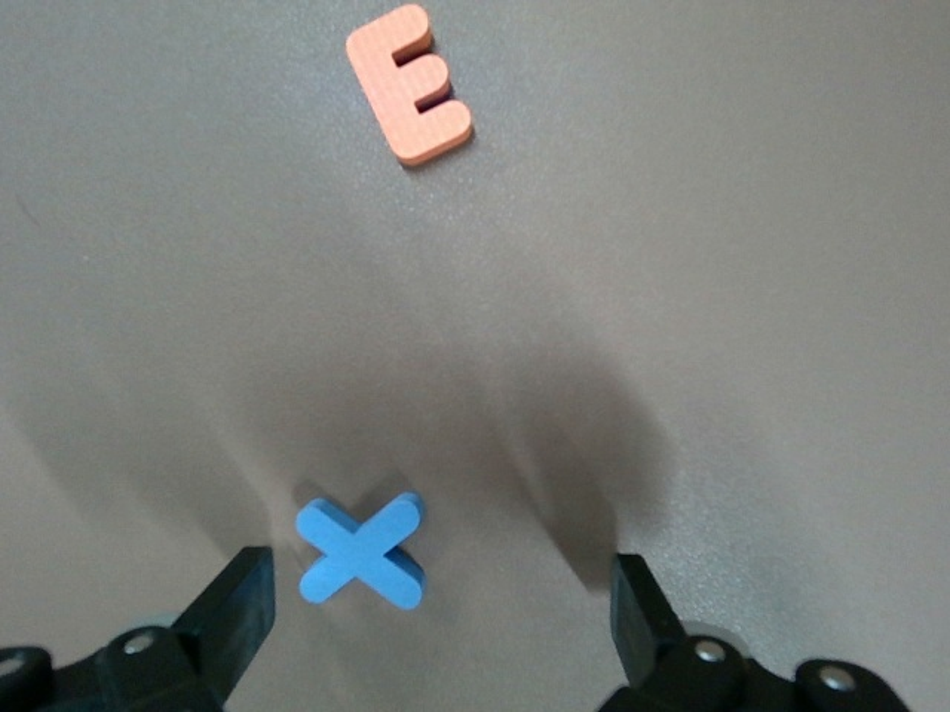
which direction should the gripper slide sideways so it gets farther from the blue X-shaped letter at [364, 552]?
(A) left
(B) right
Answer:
B
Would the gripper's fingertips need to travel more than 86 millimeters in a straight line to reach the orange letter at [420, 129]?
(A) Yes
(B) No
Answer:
A
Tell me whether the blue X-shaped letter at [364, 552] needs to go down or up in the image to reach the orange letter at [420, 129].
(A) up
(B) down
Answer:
A
